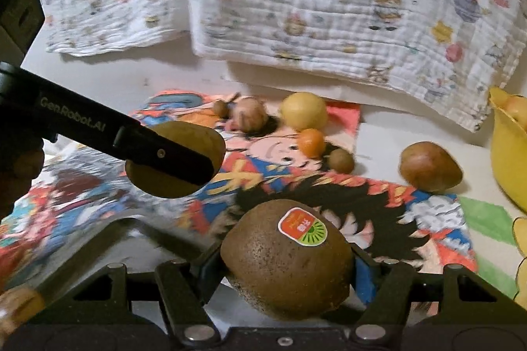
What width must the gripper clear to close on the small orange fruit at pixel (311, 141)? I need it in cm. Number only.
3.3
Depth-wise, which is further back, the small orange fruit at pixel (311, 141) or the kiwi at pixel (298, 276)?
small orange fruit
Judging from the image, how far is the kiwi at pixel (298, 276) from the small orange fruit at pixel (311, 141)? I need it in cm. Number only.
24.2
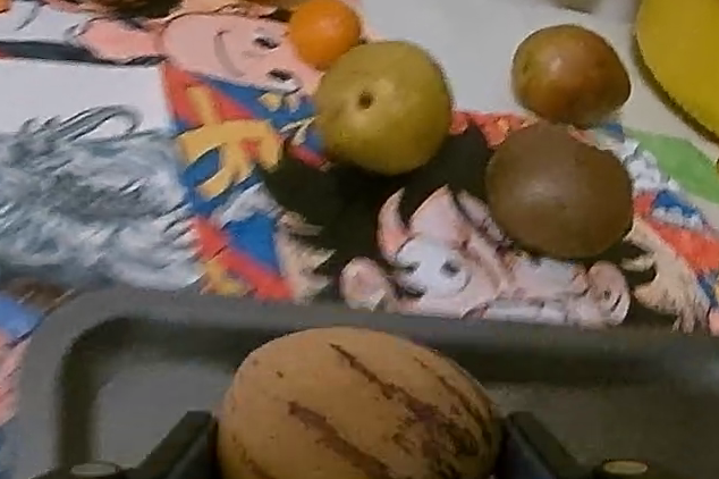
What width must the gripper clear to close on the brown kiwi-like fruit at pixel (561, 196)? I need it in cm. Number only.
6.6
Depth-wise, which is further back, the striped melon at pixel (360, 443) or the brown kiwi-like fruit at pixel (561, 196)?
brown kiwi-like fruit
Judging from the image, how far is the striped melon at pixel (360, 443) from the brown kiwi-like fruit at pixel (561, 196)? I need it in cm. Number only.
21.1
